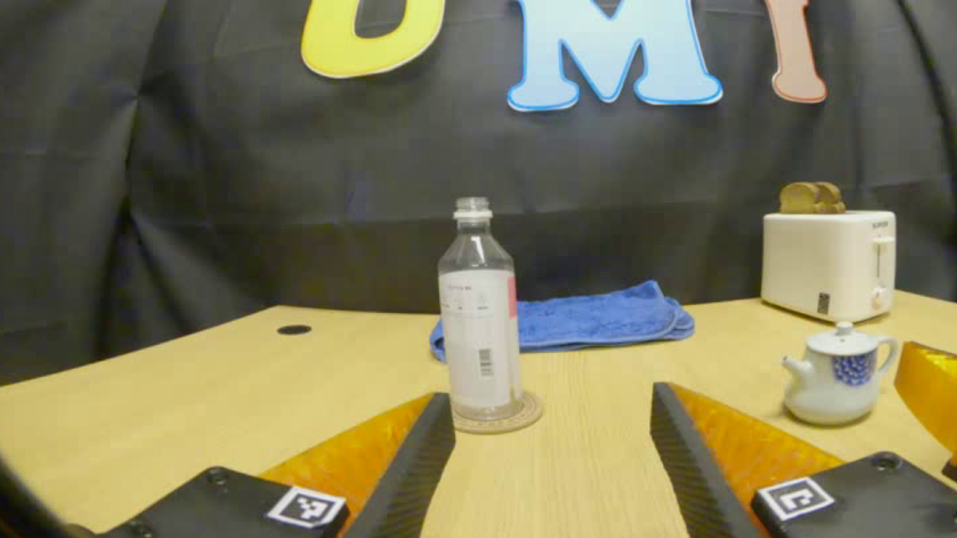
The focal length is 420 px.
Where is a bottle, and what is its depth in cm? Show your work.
Pixel: (474, 270)
Edge pixels: (441, 310), (516, 306)
Size in pixels = √((516 − 441)² + (310 − 306)²) = 75 px
Physical size ≈ 6.1 cm
Distance = focal length × physical size / size in pixels = 420 × 6.1 / 75 = 34.2 cm
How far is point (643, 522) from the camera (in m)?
0.18
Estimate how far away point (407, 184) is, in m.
0.70
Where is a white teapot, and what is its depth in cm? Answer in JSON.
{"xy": [829, 397], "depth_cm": 23.6}
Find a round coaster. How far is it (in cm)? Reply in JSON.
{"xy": [527, 413], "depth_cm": 34.1}
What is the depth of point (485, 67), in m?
0.70
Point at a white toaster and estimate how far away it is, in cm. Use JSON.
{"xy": [829, 253], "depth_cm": 48.7}
